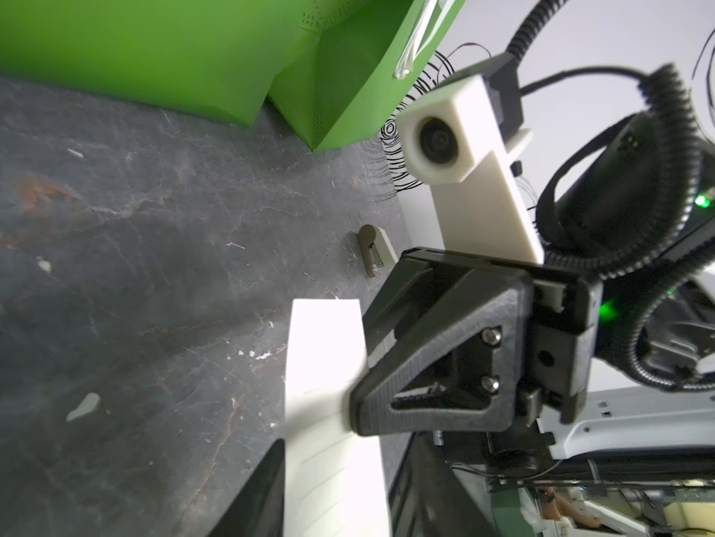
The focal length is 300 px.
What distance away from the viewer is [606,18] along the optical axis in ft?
1.908

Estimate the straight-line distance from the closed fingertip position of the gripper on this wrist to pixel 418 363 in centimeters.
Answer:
3.5

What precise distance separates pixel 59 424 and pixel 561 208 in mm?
259

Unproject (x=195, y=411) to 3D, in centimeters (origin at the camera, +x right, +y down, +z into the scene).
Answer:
(-8.3, 6.9, 15.2)

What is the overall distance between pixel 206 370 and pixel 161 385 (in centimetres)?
2.5

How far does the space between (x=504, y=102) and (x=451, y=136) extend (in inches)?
0.96

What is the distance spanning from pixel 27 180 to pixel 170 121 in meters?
0.088

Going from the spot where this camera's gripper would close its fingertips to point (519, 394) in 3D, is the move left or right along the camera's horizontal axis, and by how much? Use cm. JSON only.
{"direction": "right", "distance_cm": 7.5}

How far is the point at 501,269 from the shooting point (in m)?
0.135

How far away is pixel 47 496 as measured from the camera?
9.9 centimetres

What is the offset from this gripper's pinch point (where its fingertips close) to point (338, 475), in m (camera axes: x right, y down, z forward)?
(-0.004, 0.012, 0.002)

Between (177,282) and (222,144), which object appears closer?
(177,282)

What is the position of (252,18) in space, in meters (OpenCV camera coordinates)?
(-0.053, -0.119, 0.151)

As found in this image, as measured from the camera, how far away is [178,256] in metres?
0.166

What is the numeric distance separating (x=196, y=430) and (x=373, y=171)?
50.2 cm

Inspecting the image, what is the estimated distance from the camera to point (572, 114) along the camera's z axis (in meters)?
0.611

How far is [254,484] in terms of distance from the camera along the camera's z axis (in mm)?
69

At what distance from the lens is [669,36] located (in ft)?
1.809

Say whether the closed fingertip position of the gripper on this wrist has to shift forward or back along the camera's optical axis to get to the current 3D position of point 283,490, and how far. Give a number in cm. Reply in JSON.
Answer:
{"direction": "back", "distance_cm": 1.9}

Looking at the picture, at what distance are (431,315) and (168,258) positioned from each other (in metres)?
0.140

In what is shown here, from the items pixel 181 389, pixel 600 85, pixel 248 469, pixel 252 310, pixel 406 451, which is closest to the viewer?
pixel 181 389

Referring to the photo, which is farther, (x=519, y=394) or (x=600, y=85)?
(x=600, y=85)

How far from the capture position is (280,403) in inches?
8.07

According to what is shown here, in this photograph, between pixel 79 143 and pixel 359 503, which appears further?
pixel 79 143

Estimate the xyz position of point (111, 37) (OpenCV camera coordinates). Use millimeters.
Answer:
(-93, -82, 111)

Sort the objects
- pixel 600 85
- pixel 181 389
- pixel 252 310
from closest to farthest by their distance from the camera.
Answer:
pixel 181 389 < pixel 252 310 < pixel 600 85

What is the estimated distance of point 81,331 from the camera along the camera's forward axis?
0.119 metres
